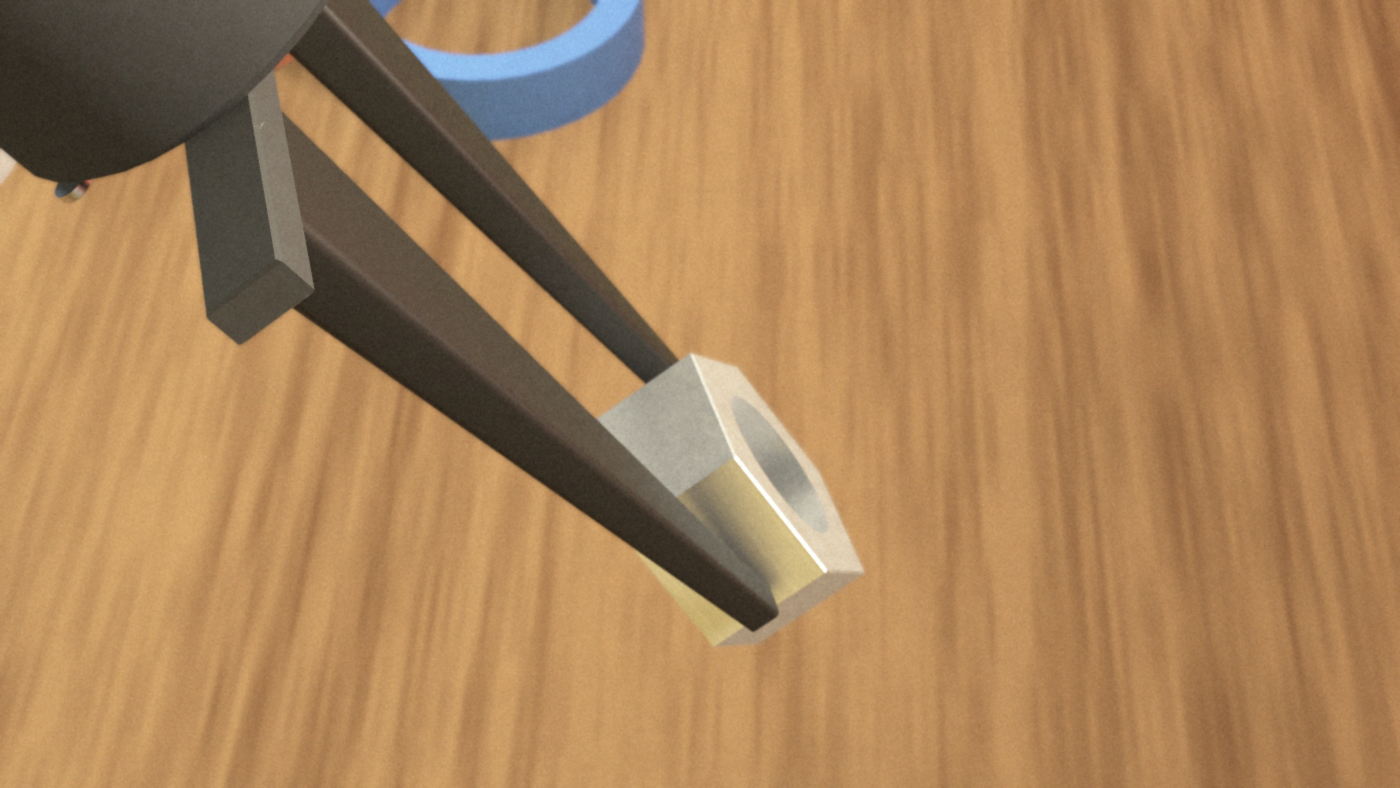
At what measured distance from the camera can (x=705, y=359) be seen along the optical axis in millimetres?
363

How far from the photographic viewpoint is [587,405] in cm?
66.7

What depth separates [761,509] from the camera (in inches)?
13.61

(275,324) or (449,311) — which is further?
(275,324)

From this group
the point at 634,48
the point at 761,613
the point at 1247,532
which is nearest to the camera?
the point at 761,613

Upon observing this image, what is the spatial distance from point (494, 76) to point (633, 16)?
0.172 ft

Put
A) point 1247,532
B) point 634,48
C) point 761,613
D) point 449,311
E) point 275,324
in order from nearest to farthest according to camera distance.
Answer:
point 449,311 < point 761,613 < point 1247,532 < point 275,324 < point 634,48

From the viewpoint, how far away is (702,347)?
26.87 inches

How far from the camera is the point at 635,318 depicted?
373 mm

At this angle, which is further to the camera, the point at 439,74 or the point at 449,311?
the point at 439,74

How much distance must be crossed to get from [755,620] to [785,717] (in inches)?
10.03

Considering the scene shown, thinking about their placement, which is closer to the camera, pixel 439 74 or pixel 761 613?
pixel 761 613

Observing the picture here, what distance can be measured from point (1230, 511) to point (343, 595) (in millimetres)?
233

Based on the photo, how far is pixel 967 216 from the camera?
72.0cm

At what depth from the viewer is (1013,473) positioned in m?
0.648

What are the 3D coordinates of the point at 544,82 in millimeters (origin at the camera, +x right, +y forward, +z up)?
(-47, 735, 95)

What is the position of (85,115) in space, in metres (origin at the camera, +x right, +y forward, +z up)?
(-0.068, 0.268, 0.031)

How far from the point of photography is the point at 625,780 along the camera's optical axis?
580mm

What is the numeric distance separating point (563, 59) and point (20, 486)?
0.684ft

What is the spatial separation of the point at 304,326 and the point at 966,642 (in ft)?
0.702

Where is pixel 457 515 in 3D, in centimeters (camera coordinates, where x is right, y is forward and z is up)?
(-6.4, 64.0, -3.2)

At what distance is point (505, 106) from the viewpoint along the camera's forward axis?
737mm

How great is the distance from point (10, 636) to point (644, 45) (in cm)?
28.6
